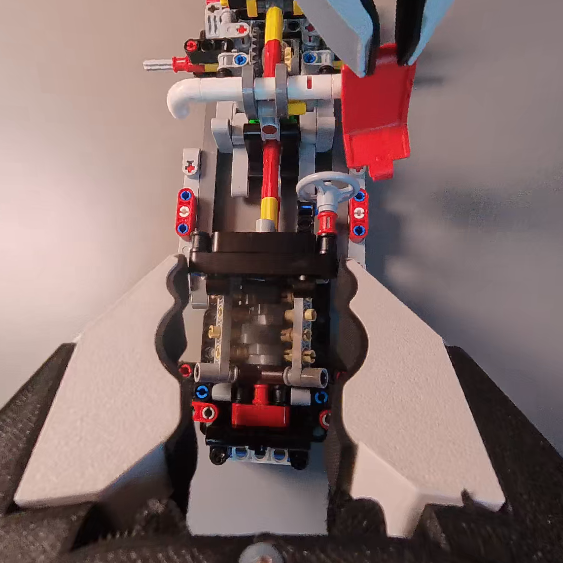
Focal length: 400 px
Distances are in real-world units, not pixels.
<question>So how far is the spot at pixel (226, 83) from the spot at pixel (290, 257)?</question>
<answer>About 6.8 cm.</answer>
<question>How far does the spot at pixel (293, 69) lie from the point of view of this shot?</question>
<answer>About 17.8 cm.</answer>
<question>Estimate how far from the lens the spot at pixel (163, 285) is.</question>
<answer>About 11.2 cm.</answer>
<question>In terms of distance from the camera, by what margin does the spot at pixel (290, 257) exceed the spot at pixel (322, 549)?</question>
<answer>About 9.1 cm.</answer>
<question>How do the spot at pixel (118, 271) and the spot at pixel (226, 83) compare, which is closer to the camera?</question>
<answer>The spot at pixel (226, 83).</answer>
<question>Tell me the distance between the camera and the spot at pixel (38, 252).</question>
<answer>About 20.4 cm.</answer>
